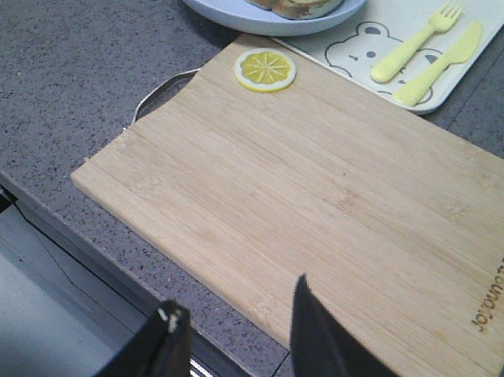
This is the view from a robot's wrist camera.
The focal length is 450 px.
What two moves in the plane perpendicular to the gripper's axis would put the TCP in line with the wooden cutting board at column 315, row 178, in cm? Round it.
6 cm to the right and 4 cm down

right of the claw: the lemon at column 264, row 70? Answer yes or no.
Yes

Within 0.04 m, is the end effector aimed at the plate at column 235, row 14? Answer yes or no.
No

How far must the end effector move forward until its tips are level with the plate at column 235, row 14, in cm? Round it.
About 35 cm

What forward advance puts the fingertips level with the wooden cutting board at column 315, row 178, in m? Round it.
About 0.25 m

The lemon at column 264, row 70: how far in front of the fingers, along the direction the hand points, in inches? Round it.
About 14 in

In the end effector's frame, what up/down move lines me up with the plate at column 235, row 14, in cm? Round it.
9 cm up

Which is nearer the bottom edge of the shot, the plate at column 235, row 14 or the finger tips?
The finger tips

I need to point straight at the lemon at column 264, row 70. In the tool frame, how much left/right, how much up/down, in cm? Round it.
3 cm to the right and 4 cm up

